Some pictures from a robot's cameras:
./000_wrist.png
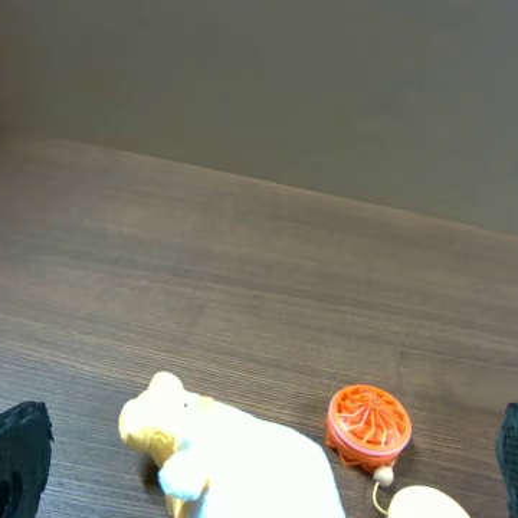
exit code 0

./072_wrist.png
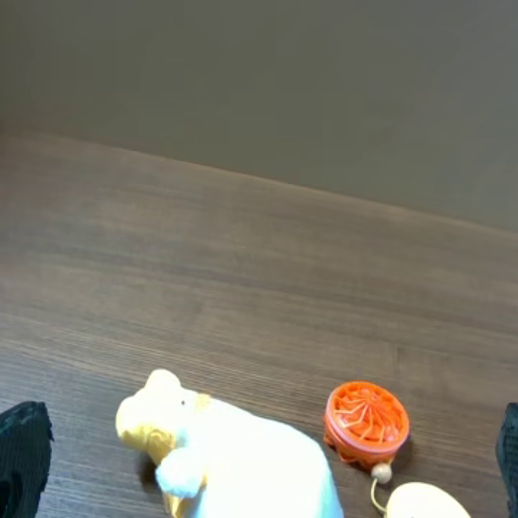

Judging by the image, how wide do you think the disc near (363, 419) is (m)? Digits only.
0.051

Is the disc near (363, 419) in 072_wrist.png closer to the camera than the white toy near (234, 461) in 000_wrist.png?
no

